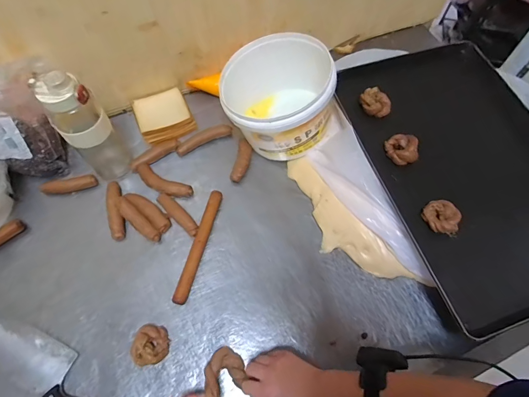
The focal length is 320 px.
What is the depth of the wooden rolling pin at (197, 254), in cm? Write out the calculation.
Opposite edges: (219, 191), (177, 304)
Real size ≈ 24.6 cm
Apparent size = √((219 − 177)² + (304 − 191)²) = 121 px
Distance from the camera = focal length × real size ÷ apparent size = 320 × 24.6 ÷ 121 = 65.1 cm
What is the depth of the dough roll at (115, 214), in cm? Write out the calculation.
Opposite edges: (111, 181), (119, 241)
Real size ≈ 12.8 cm
Apparent size = √((119 − 111)² + (241 − 181)²) = 61 px
Distance from the camera = focal length × real size ÷ apparent size = 320 × 12.8 ÷ 61 = 67.1 cm
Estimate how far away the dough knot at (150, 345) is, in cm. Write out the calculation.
Opposite edges: (150, 323), (150, 365)
Real size ≈ 7.4 cm
Apparent size = 365 − 323 = 42 px
Distance from the camera = focal length × real size ÷ apparent size = 320 × 7.4 ÷ 42 = 56.4 cm
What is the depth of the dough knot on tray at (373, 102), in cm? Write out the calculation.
Opposite edges: (359, 102), (390, 102)
Real size ≈ 7.1 cm
Apparent size = 390 − 359 = 31 px
Distance from the camera = focal length × real size ÷ apparent size = 320 × 7.1 ÷ 31 = 73.3 cm
